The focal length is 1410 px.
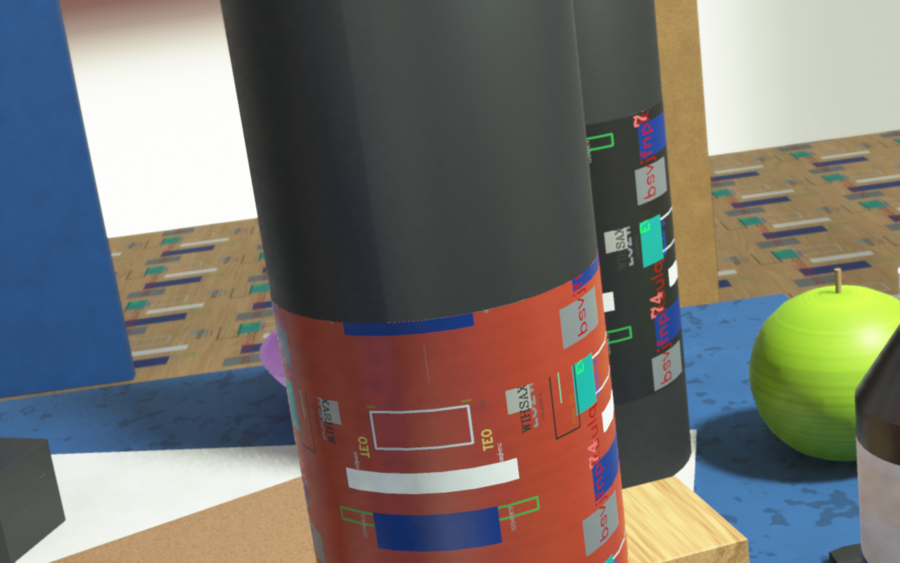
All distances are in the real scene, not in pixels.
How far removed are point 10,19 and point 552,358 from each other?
3.17 m

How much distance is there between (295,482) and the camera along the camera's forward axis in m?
0.58

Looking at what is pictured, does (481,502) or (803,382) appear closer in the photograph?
(481,502)

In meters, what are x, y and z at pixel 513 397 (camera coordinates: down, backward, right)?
(0.029, -0.345, 0.016)

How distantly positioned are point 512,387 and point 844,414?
0.827 feet

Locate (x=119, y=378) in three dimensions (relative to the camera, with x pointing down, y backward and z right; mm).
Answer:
(245, -3538, -829)

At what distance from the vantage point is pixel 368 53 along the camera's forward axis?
318 mm

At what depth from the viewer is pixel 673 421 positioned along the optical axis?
58.5cm

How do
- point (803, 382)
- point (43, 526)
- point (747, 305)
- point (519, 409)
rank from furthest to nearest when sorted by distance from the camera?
point (747, 305), point (43, 526), point (803, 382), point (519, 409)

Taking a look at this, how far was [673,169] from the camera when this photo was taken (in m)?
2.91

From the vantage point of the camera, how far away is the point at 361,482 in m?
0.35

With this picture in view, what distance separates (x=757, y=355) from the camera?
0.58m

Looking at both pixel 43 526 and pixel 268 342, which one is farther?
pixel 268 342

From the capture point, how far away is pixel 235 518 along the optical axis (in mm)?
552

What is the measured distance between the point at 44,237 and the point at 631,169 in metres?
3.07

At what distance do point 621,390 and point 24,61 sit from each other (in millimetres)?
2988

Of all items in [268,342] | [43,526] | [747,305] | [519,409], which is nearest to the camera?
[519,409]

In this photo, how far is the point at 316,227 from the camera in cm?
33.7

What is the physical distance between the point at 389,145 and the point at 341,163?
0.01 m

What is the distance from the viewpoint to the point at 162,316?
4.04m

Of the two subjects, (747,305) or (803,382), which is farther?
(747,305)

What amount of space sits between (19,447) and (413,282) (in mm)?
333

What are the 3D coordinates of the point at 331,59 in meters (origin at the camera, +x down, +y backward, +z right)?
(-0.050, -0.320, -0.027)
